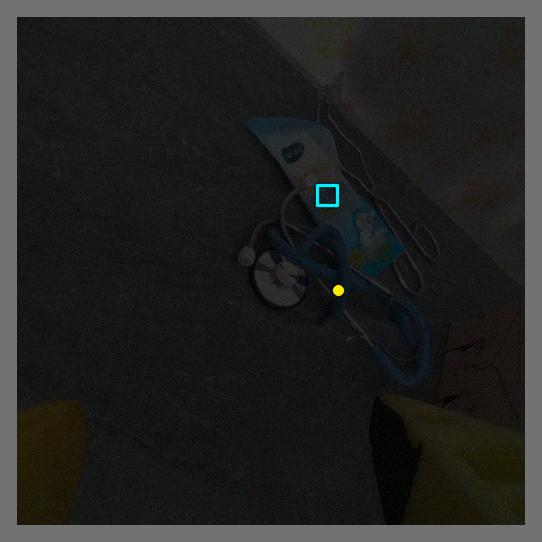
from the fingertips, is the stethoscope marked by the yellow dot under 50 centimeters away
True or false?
true
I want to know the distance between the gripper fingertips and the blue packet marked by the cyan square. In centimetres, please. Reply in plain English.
31.4 centimeters from the fingertips.
